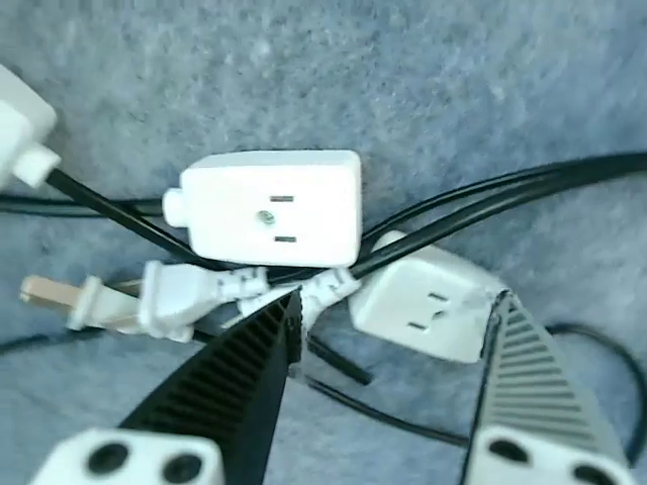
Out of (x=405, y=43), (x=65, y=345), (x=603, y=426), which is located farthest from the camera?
(x=65, y=345)

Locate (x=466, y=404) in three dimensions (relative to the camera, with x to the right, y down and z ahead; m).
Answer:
(0.059, 0.066, 0.189)

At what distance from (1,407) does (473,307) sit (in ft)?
0.676

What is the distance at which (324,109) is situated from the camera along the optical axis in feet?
0.483

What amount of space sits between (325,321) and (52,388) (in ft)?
0.403

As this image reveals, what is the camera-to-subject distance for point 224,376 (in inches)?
3.85

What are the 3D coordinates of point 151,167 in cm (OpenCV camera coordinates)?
(-5.9, -2.7, 15.7)

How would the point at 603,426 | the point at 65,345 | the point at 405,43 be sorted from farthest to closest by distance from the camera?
1. the point at 65,345
2. the point at 405,43
3. the point at 603,426

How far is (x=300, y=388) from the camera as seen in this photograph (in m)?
0.189

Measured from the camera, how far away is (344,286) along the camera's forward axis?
150 mm

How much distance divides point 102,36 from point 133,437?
122mm

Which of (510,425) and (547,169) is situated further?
(547,169)

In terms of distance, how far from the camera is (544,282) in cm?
16.6

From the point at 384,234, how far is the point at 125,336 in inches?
4.42

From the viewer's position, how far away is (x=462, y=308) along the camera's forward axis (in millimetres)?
149

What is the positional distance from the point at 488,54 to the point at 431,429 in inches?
5.77

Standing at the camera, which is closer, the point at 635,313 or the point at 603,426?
the point at 603,426

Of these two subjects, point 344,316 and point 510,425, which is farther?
point 344,316

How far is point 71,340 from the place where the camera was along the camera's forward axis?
0.187m

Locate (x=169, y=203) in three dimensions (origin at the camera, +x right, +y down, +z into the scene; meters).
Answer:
(-0.050, -0.014, 0.149)

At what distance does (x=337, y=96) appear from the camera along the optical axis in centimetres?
14.5

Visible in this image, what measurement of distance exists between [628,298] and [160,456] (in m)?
0.168

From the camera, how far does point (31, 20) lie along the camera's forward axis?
0.464ft
